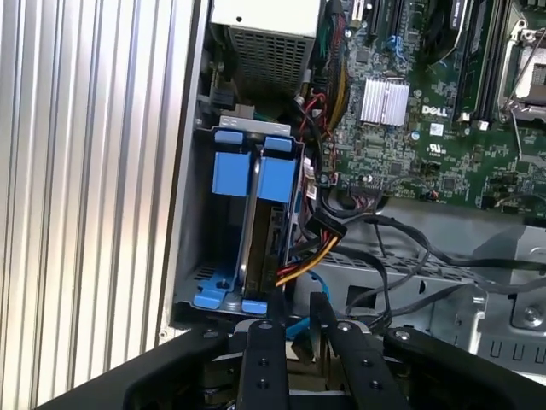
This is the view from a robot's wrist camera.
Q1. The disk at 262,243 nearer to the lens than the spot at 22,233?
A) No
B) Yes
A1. B) Yes

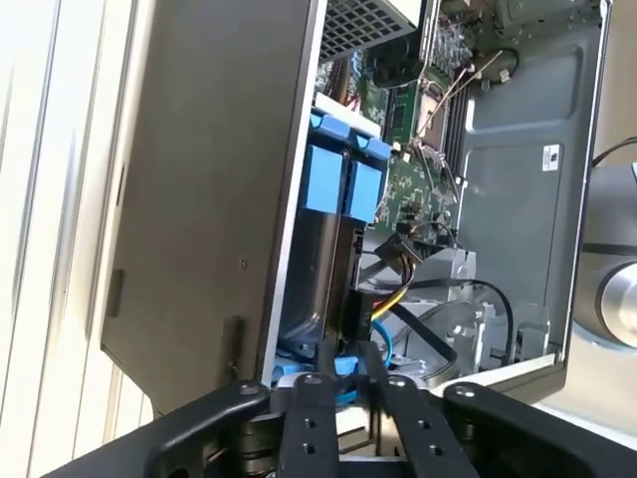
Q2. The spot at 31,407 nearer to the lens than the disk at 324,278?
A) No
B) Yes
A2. A) No

